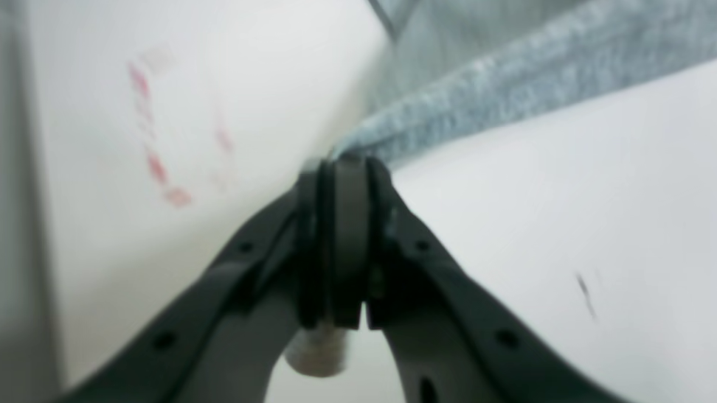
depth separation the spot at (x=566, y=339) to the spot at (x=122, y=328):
9.4 cm
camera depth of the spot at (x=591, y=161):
26.5 cm
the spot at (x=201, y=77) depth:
36.3 cm
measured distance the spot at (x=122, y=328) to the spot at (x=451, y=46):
36.7 cm
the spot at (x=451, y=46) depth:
30.2 cm
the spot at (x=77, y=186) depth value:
40.1 cm
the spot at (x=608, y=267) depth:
25.6 cm
